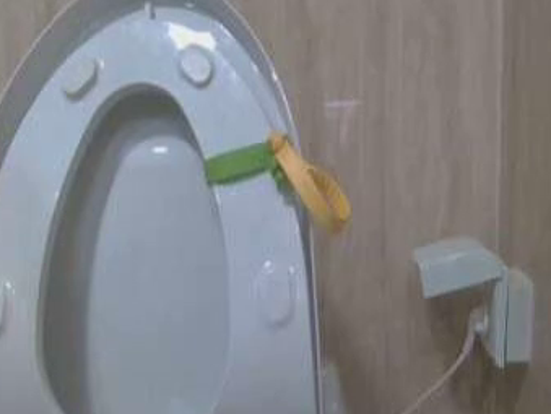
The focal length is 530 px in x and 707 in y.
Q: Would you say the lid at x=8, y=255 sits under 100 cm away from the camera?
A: Yes
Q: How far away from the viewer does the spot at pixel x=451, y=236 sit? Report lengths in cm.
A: The spot at pixel x=451, y=236 sits about 84.4 cm away.
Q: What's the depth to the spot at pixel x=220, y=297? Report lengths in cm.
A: The camera is 58.2 cm from the spot at pixel x=220, y=297.
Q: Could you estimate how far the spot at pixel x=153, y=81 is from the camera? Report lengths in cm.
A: I'd say 57.9 cm.
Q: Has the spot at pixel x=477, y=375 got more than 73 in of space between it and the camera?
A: No
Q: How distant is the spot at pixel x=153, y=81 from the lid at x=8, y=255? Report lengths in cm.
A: About 20.4 cm apart.
